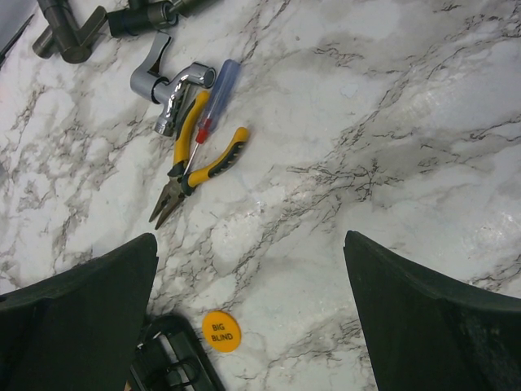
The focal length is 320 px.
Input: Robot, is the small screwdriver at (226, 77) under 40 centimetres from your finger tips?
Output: Yes
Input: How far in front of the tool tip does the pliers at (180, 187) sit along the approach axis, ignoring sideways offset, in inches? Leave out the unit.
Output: 5.6
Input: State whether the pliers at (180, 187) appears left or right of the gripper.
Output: left
